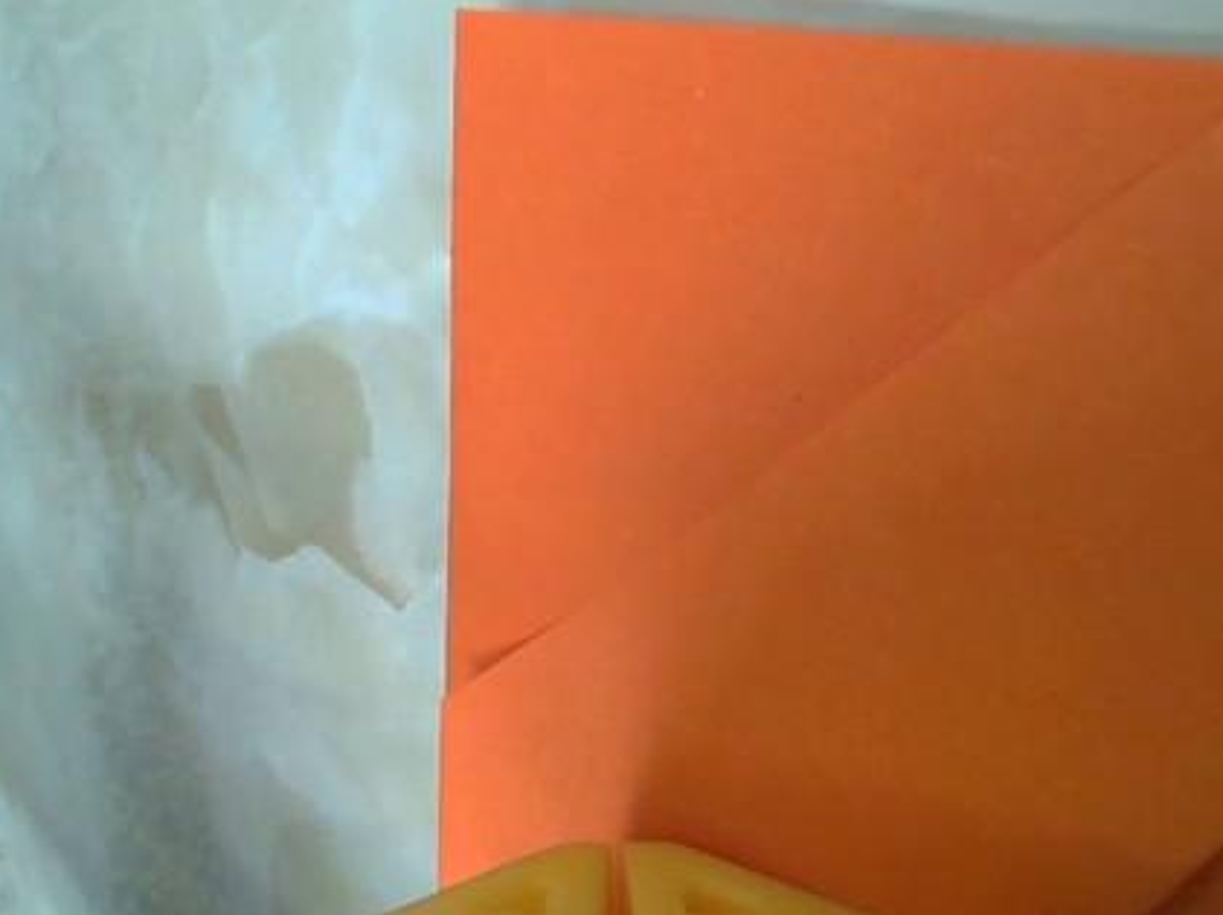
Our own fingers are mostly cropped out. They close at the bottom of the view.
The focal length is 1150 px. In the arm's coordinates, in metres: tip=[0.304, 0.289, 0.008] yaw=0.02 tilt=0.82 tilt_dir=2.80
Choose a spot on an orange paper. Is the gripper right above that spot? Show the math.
Orange paper: at (1006, 649)
Where the gripper would land: (641, 887)
Offset right in the image ~ 0.031 m
Offset up in the image ~ 0.029 m
Image right, in the arm's axes = (cos(yaw), sin(yaw)) = (cos(0.02), sin(0.02)) = (1.000, 0.020)
Image up, in the arm's axes = (-sin(yaw), cos(yaw)) = (-0.020, 1.000)
Move = offset right * image right + offset up * image up = 0.031 * (1.000, 0.020) + 0.029 * (-0.020, 1.000) = (0.030, 0.030) m
Goal = tip + move = (0.304, 0.289) + (0.030, 0.030) = (0.334, 0.319) m
Distance to move = sqrt(0.030**2 + 0.030**2) = 0.042 m
Lined up (within 0.02 m)? 0.042 >= 0.02, so no
